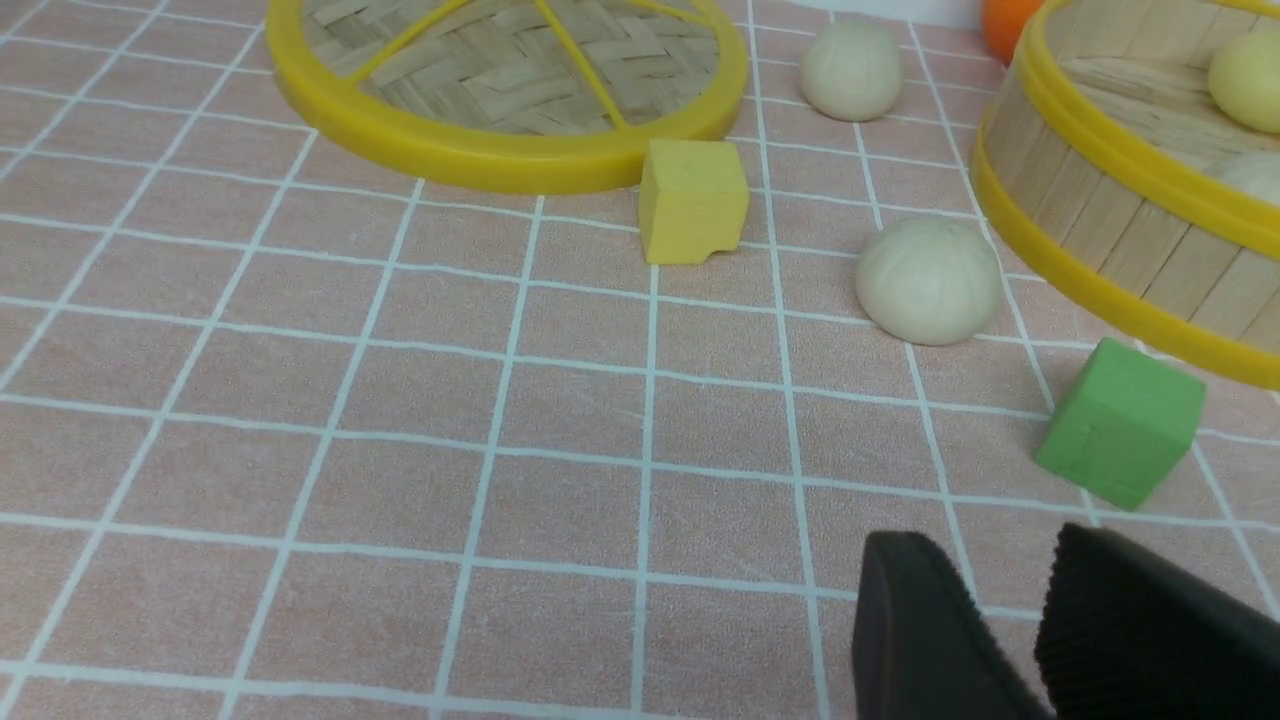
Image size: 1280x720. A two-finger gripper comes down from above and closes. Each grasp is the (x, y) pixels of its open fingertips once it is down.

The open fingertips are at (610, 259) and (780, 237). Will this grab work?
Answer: Yes

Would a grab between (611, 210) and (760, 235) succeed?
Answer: Yes

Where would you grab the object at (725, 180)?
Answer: [[613, 217], [756, 224]]

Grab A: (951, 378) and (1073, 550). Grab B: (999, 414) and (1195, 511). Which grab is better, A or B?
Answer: B

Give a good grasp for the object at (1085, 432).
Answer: [[1017, 406], [1186, 489]]

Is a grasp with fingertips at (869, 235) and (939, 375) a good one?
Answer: Yes

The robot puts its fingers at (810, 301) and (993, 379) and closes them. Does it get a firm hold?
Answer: No

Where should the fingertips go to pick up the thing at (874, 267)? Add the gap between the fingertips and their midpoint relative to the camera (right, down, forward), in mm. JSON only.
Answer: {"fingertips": [[827, 261], [1014, 339]], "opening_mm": 75, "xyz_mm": [105, -28, 347]}

